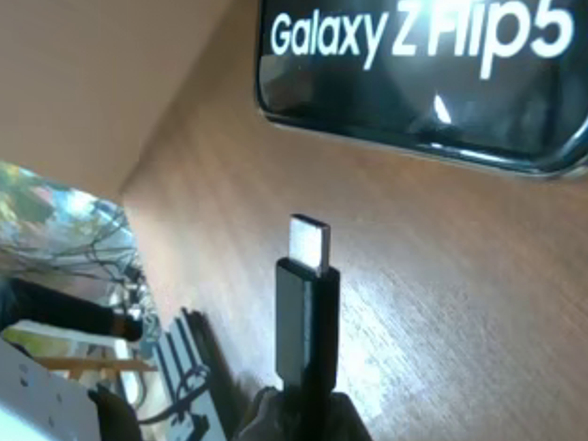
<question>Is the separation between the point at (581, 357) and the camera under 0.2 m?</question>
<answer>No.</answer>
<question>Is the separation between the point at (252, 318) and the camera under 1.4 m?</question>
<answer>Yes.</answer>
<question>Is the separation between the point at (14, 241) and the camera under 4 m?</question>
<answer>Yes.</answer>
<question>Is the separation between the point at (412, 244) and the camera under 0.2 m?</question>
<answer>No.</answer>
<question>Is the separation between the point at (21, 60) and the camera under 2 m?</question>
<answer>Yes.</answer>
<question>Is the separation between the point at (534, 205) and the camera under 0.19 m?</question>
<answer>No.</answer>
<question>What distance is there between the point at (64, 207) and the point at (252, 318), in m? Number only.</question>
<answer>2.062</answer>
